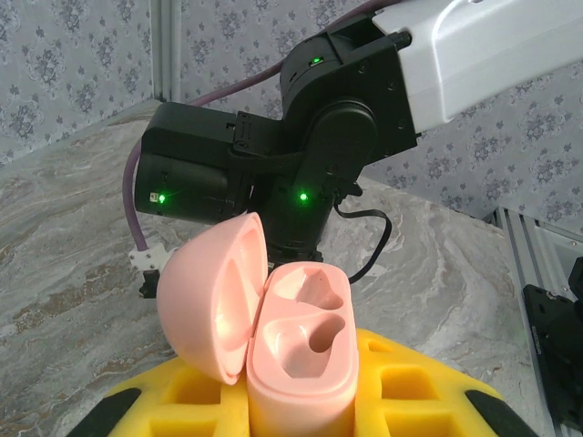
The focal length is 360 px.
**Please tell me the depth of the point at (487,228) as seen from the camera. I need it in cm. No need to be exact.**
62 centimeters

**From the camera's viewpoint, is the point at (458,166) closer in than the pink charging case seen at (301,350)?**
no

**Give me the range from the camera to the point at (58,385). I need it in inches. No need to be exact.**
12 inches

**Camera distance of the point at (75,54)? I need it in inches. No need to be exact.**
22 inches

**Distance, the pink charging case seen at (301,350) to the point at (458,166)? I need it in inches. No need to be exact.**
27 inches

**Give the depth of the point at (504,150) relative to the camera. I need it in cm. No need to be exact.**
63 centimeters

